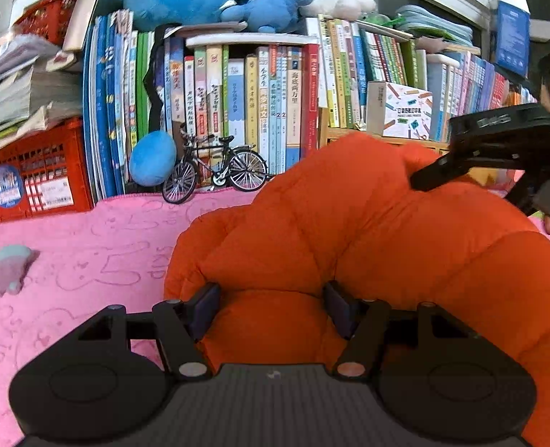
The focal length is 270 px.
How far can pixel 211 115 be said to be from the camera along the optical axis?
378mm

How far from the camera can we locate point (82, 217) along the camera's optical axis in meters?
0.311

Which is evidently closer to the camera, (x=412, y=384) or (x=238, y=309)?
(x=412, y=384)

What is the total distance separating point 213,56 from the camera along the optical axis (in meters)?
0.334

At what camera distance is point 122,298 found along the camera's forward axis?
0.186m

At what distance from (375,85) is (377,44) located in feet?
0.336

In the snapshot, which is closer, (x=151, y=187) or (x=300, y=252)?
(x=300, y=252)

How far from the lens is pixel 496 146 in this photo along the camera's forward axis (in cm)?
12.1

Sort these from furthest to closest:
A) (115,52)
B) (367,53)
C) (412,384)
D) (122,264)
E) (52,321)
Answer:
(367,53)
(115,52)
(122,264)
(52,321)
(412,384)

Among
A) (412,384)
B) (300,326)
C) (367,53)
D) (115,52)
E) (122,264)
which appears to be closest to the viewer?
(412,384)

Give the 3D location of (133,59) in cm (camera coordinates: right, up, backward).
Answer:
(-19.7, 22.9, -28.7)

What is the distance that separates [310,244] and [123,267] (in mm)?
182

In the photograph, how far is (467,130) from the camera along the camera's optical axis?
0.408 feet

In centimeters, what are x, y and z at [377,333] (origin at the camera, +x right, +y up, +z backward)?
(3.2, -3.4, -7.4)

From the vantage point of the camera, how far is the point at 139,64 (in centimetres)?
30.2

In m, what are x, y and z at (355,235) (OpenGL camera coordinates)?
(0.042, -0.006, -0.137)

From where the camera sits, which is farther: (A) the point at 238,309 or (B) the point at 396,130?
(B) the point at 396,130

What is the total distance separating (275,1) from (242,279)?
1.371 ft

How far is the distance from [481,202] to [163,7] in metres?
0.432

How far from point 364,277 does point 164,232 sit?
229 mm

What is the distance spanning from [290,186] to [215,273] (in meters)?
0.062

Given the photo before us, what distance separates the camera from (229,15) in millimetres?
319

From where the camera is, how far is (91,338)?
6.8 cm
